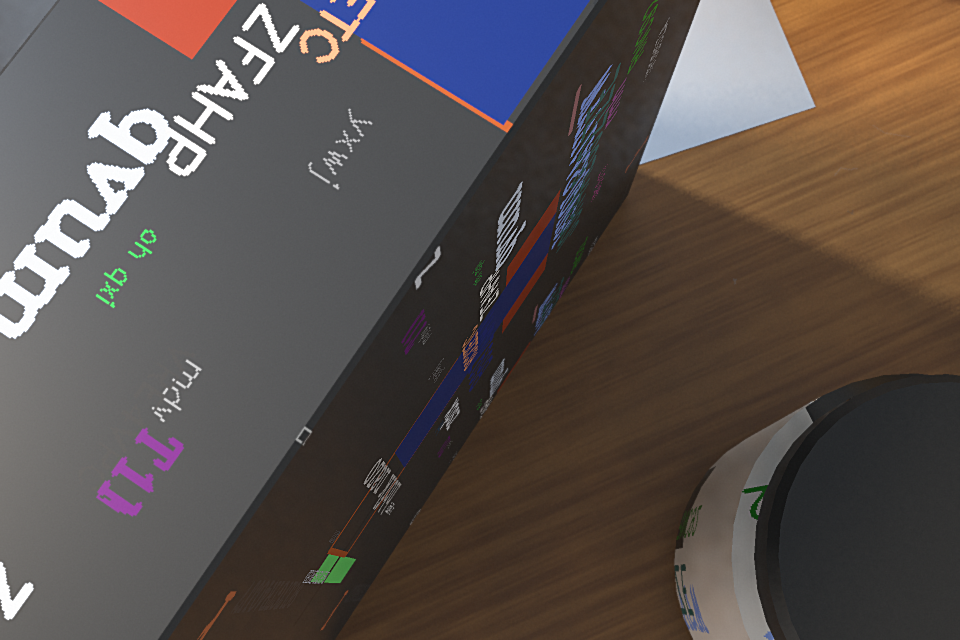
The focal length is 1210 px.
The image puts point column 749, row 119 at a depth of 37.1 centimetres.
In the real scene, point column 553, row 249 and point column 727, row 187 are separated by 12.0 centimetres, point to point.
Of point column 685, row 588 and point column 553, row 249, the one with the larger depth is point column 685, row 588.
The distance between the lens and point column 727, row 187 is 36.7 centimetres.
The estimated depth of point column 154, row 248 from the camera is 14.6 centimetres.
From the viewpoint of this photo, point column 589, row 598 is 34.1 centimetres away.
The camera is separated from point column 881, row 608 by 23.8 centimetres.
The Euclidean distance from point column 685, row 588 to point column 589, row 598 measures 3.2 centimetres.
